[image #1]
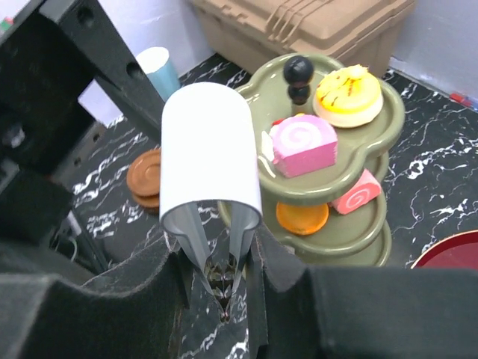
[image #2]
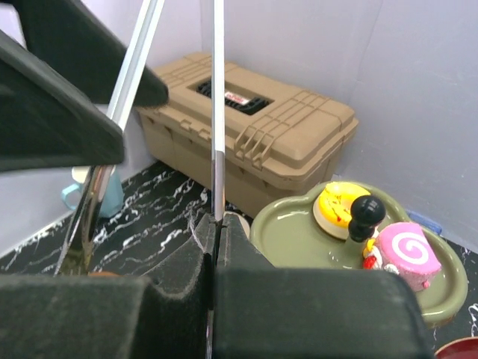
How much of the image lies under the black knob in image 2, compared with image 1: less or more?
less

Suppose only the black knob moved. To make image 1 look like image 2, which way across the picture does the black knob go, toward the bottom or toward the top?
toward the bottom

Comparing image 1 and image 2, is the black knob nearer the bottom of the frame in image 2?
yes

